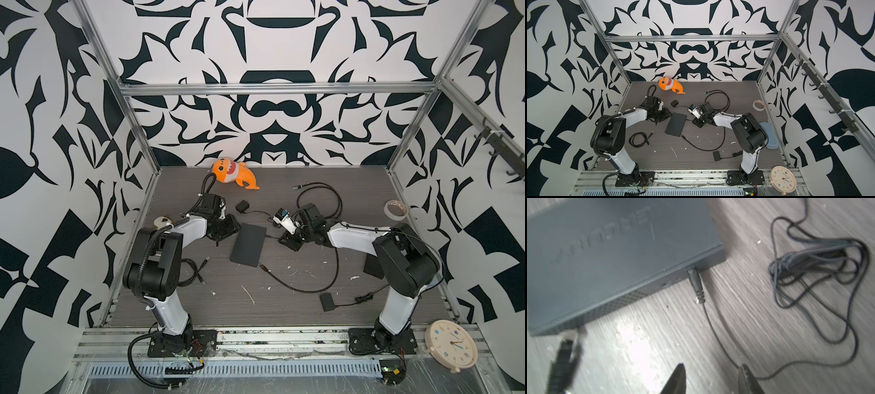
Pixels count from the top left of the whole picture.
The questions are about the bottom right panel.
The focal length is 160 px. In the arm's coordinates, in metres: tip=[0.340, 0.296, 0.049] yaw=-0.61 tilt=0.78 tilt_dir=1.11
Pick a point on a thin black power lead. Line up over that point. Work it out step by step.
Thin black power lead: at (696, 282)
Where the gripper would land: (717, 362)
Offset right in the picture ≈ -0.014 m
Offset up in the picture ≈ 0.054 m
Picture right, in the arm's axes = (cos(yaw), sin(yaw)) = (cos(-0.61), sin(-0.61)) = (0.820, -0.573)
Picture up, in the arm's axes = (-sin(yaw), cos(yaw)) = (0.573, 0.820)
Move = offset right * picture right + offset up * picture up = -0.014 * (0.820, -0.573) + 0.054 * (0.573, 0.820) = (0.019, 0.052) m
New position = tip + move = (0.340, 0.296) + (0.019, 0.052) = (0.359, 0.348) m
Length of the move = sqrt(0.019^2 + 0.052^2) = 0.055 m
Lined up to begin with (within 0.02 m)? 0.055 >= 0.02, so no
